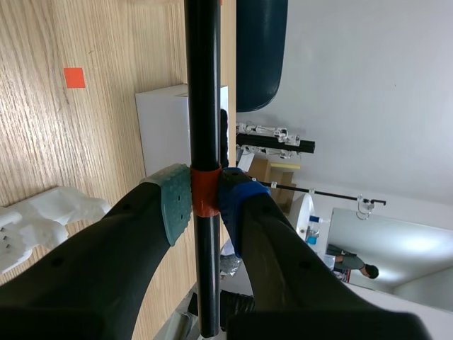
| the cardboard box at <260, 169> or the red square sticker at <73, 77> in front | the red square sticker |
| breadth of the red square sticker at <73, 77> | 16 millimetres |
